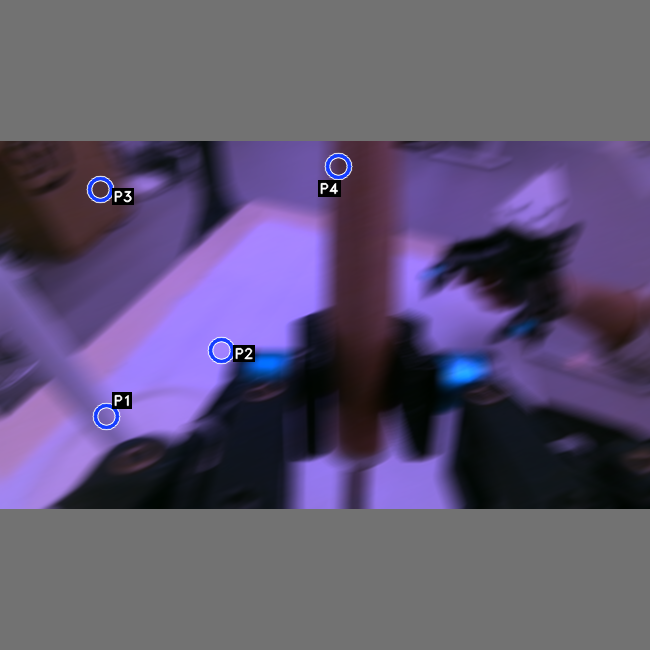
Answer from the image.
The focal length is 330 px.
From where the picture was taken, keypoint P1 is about 23.9 cm away.
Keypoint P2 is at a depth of 43.5 cm.
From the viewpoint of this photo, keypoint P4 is 7.7 cm away.
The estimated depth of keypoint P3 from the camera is 158.4 cm.
